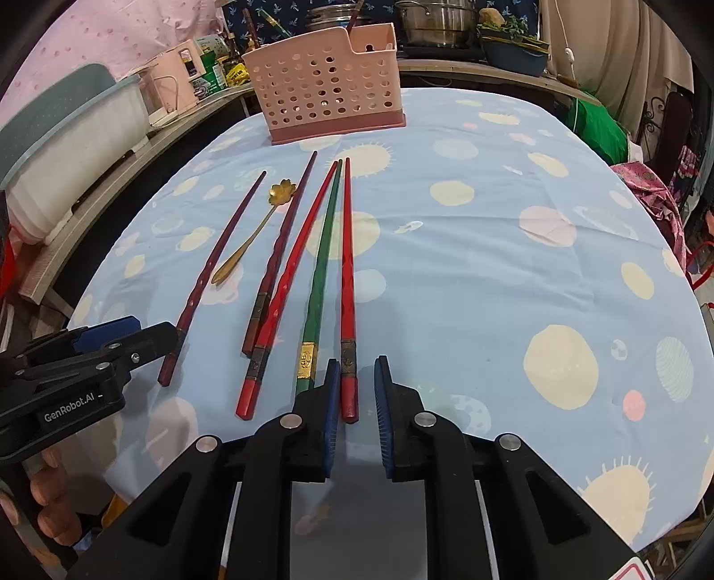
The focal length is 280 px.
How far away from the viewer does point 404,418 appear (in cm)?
7.5

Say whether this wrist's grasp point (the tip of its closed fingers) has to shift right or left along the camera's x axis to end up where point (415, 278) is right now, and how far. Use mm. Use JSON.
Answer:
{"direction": "right", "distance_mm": 31}

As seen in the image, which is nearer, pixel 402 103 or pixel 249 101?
pixel 402 103

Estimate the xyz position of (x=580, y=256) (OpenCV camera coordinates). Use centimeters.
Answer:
(15.1, -2.9, 14.2)

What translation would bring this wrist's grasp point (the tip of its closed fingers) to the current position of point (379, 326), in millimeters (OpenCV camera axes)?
(9, -23, 12)

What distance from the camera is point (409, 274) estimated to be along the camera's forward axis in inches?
6.21

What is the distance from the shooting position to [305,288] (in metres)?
0.164

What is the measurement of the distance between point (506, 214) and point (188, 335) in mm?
237

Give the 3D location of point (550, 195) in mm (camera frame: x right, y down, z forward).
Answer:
(162, -88, 180)

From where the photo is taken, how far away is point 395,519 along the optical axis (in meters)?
0.086

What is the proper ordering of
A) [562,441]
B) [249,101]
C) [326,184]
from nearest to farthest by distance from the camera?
[562,441] < [326,184] < [249,101]

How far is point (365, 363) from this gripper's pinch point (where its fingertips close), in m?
0.006

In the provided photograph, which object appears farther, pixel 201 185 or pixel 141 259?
pixel 201 185

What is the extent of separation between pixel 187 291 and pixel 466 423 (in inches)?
8.02

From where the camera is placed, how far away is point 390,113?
0.281 m

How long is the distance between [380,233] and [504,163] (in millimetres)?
154

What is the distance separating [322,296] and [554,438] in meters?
0.144

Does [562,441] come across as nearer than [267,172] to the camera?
Yes

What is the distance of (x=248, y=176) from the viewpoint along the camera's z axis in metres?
0.279

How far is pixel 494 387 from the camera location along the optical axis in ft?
0.368

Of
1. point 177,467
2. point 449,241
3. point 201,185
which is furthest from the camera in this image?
point 201,185

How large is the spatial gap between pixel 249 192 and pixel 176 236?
91 mm

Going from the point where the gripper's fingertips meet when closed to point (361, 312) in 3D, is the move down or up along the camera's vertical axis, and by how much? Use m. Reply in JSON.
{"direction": "up", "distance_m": 0.030}

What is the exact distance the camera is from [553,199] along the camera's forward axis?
0.177 m

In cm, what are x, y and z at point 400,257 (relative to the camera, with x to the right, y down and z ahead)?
(2.5, -2.6, 16.6)

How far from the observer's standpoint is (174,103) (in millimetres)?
528

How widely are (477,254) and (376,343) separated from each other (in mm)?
83
